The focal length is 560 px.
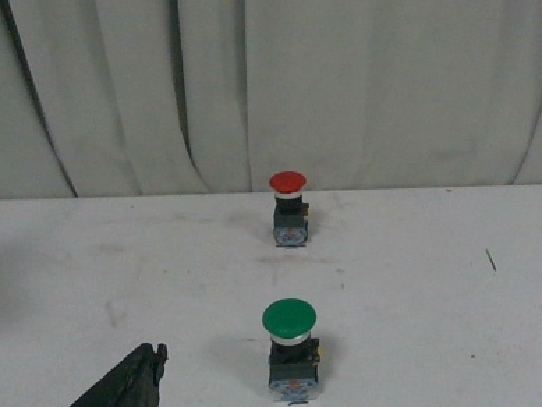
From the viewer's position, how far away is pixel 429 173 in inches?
27.17

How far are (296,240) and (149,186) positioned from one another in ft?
0.75

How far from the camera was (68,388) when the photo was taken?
1.508 feet

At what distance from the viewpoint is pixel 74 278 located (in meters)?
0.59

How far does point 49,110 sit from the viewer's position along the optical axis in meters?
0.66

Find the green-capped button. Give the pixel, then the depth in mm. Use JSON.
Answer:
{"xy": [290, 351], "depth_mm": 395}

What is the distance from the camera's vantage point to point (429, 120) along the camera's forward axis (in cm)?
64.4

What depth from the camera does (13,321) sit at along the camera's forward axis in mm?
541

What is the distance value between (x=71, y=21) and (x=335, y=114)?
0.987 feet

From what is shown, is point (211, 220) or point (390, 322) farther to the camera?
point (211, 220)

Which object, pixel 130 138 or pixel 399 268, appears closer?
pixel 399 268

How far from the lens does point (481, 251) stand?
576mm

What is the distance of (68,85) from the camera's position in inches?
25.58

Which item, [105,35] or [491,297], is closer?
[491,297]

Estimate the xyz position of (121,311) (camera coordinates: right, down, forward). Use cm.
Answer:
(-14.1, 10.3, 53.9)

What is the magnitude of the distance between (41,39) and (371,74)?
1.168 feet

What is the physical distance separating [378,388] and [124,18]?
442 millimetres

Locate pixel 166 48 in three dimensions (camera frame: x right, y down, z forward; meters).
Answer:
(-0.111, -0.167, 0.613)
